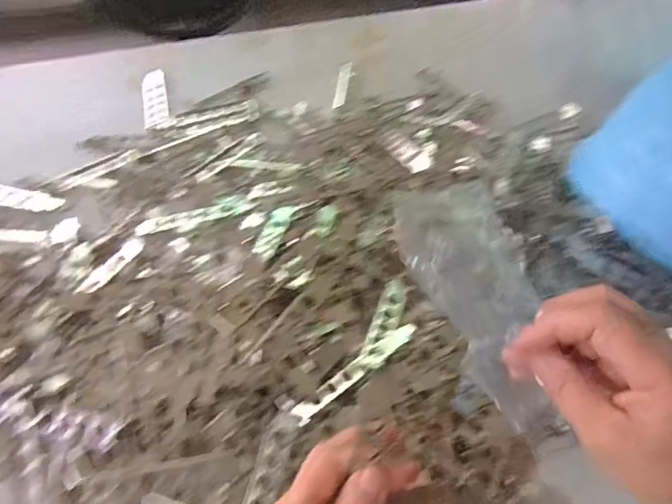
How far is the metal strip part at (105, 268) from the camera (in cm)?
47.7
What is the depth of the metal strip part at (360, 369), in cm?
41.3
